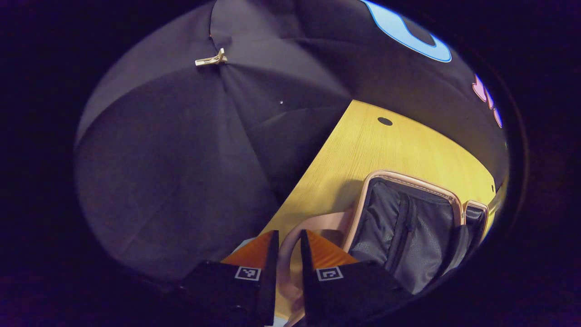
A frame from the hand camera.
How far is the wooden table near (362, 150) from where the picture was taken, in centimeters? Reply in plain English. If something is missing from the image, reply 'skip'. 29.6 centimetres.
